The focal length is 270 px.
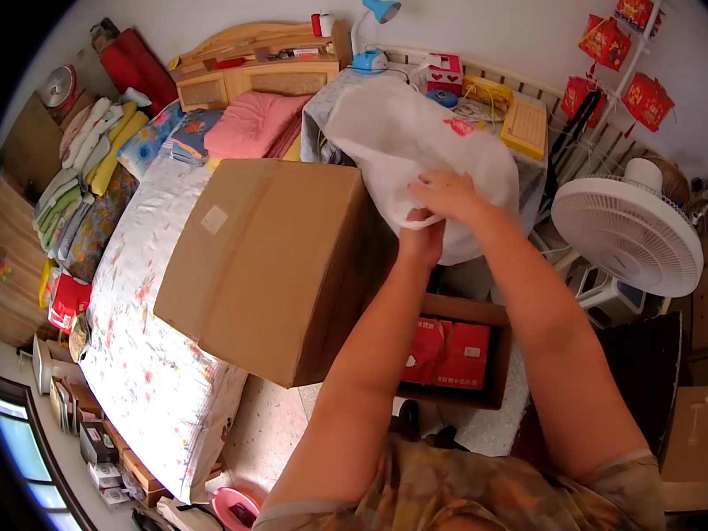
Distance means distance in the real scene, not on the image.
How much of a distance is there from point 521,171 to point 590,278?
0.741 metres

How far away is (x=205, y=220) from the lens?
616 millimetres

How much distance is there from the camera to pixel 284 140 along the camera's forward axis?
1.109 meters

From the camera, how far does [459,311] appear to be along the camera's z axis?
967mm

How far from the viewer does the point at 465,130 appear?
447mm

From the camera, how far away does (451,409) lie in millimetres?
1070

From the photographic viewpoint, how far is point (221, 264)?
538 millimetres

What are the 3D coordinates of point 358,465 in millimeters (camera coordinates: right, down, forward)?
(-2, 167, 183)

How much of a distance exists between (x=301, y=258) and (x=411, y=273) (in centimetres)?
24.2

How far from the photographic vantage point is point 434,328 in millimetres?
975

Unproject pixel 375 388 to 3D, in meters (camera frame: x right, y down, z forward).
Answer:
(0.020, 0.129, 0.264)

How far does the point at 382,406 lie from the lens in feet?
0.853

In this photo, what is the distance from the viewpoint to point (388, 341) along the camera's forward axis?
29.8 cm

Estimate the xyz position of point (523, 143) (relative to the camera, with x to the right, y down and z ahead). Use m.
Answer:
(0.483, -0.369, 0.625)
